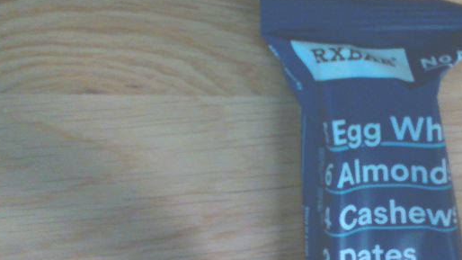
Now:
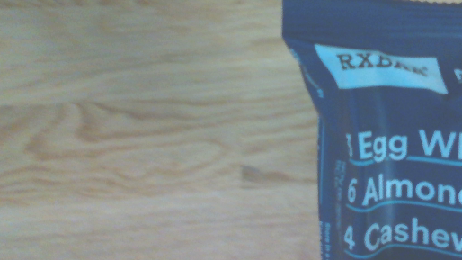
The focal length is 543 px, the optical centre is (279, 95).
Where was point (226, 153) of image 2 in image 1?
out of view
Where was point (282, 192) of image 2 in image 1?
out of view
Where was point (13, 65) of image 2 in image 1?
[155, 199]
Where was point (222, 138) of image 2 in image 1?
out of view
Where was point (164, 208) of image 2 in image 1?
out of view
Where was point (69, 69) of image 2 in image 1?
[246, 209]
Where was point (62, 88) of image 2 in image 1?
[233, 241]
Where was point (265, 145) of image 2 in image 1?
out of view
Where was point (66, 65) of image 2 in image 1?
[242, 201]
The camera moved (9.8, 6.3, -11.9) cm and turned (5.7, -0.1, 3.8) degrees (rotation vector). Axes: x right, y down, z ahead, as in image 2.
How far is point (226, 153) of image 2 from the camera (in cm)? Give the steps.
Same point in image 1: out of view, so can't triangulate
Estimated depth ≈ 27.9 cm
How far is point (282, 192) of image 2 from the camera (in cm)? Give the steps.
Same point in image 1: out of view, so can't triangulate
Estimated depth ≈ 28.0 cm
